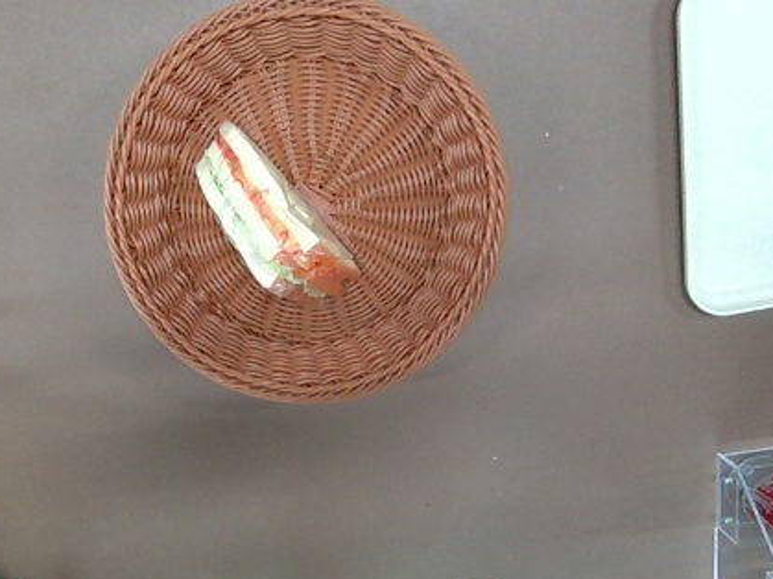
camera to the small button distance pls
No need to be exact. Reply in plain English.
This image doesn't seem to have a small button in it.

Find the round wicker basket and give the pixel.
x=408, y=301

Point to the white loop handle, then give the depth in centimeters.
I can't find the white loop handle in this picture.

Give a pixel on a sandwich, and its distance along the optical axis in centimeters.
x=272, y=222, 47 cm

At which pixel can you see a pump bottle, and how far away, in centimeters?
No pump bottle in view, so I can't say.

